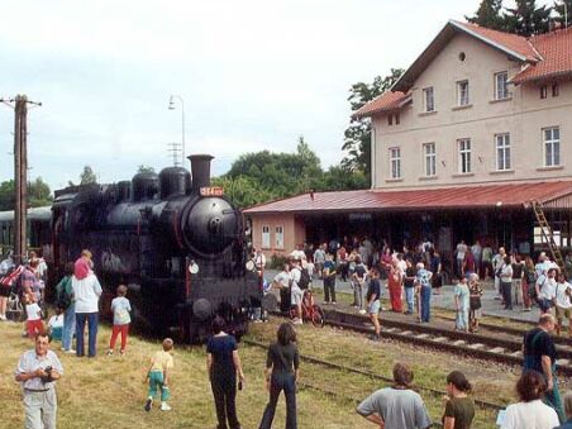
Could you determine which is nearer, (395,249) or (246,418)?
(246,418)

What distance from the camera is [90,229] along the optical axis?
61.6 ft

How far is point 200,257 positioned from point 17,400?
5.09 metres

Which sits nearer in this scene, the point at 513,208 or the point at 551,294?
the point at 551,294

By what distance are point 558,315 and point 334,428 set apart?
888cm

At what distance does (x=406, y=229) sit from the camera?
1239 inches

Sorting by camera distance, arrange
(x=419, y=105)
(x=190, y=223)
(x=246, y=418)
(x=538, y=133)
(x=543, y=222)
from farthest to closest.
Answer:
(x=419, y=105)
(x=538, y=133)
(x=543, y=222)
(x=190, y=223)
(x=246, y=418)

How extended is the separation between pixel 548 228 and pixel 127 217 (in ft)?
47.1

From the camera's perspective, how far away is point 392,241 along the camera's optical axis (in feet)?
105

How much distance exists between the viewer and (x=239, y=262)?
52.2ft

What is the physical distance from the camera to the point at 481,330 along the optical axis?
17.6 meters

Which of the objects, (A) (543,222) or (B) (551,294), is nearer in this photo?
(B) (551,294)

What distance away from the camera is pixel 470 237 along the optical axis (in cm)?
2920

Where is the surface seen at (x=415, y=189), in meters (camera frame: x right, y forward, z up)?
(5.97, 34.14, 1.16)

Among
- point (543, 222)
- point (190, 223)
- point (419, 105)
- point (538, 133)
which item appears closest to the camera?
point (190, 223)

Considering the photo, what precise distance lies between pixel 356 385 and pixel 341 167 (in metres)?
55.0

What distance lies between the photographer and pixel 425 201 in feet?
94.2

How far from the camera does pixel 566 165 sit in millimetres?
27757

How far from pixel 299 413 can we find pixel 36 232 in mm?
15825

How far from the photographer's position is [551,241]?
24582mm

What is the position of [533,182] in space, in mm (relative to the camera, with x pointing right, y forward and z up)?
(9514, 28412, 1216)

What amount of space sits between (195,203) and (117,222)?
282 centimetres

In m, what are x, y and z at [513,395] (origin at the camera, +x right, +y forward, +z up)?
(3.60, 11.66, -2.87)
